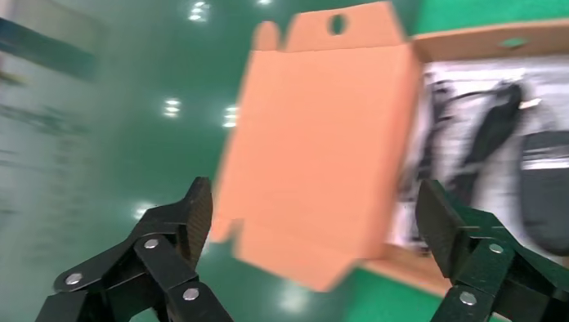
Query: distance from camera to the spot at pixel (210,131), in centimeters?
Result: 61.7
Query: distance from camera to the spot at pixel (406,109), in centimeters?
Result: 38.2
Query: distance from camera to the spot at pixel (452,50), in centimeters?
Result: 36.0
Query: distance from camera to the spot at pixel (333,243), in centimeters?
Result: 37.5
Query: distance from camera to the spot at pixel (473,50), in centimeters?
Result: 34.9
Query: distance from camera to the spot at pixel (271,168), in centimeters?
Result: 46.7
